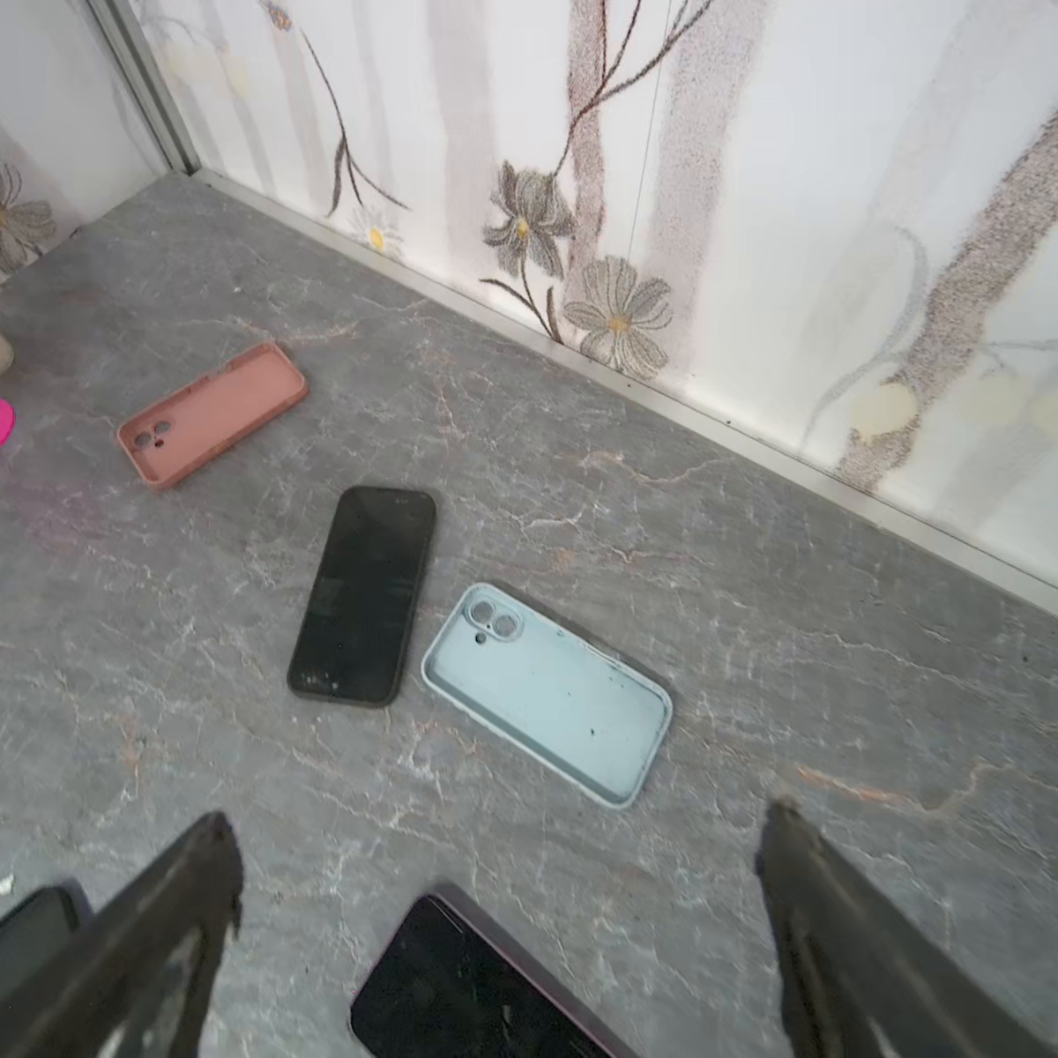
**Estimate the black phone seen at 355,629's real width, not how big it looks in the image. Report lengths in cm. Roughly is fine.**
The width across the black phone seen at 355,629 works out to 7 centimetres.

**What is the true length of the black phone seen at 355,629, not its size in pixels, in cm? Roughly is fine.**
From one end to the other, the black phone seen at 355,629 is roughly 15 centimetres.

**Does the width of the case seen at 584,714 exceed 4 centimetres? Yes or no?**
Yes.

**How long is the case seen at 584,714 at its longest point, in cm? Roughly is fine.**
The length of the case seen at 584,714 is about 15 centimetres.

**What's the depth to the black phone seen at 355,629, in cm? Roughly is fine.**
From the viewpoint of this photo, the black phone seen at 355,629 is 40 centimetres away.

